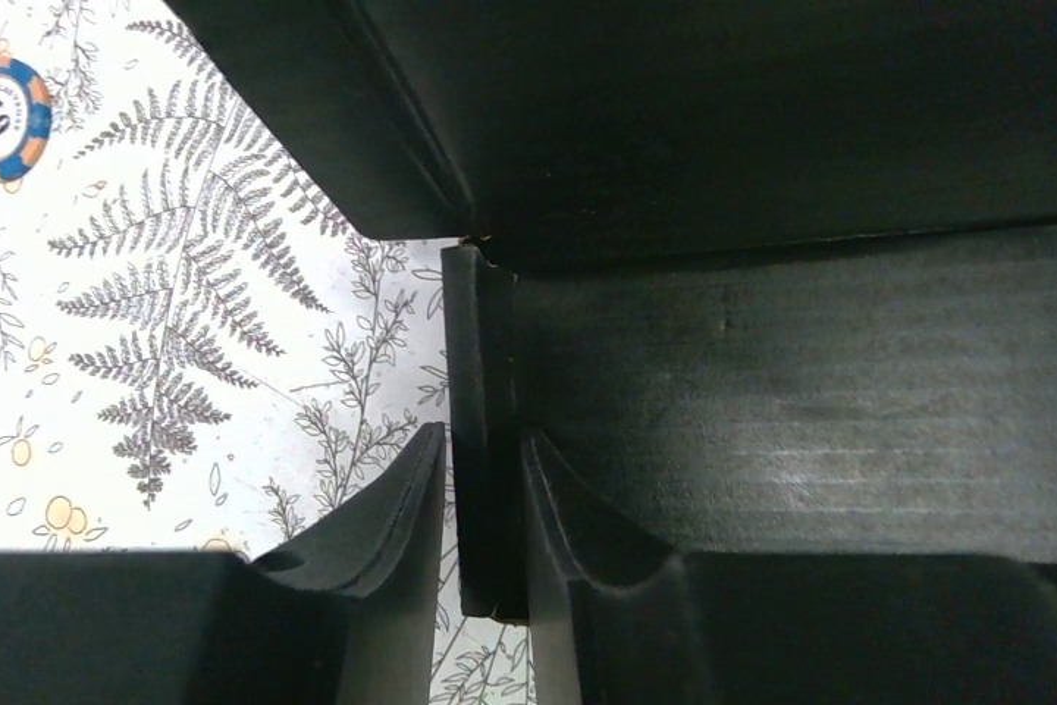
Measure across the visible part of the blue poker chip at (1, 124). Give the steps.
Physical size ≈ 4.0 cm
Opposite edges: (1, 56), (1, 181)
Apparent size = 181 - 56 = 125 px
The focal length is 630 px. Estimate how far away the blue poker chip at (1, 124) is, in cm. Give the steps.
Distance = focal length × physical size / apparent size = 630 × 4.0 / 125 = 20.2 cm
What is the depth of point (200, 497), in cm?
18.2
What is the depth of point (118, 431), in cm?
19.0
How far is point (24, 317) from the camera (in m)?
0.201
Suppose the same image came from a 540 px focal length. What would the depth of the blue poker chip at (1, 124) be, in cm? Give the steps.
Distance = focal length × physical size / apparent size = 540 × 4.0 / 125 = 17.3 cm
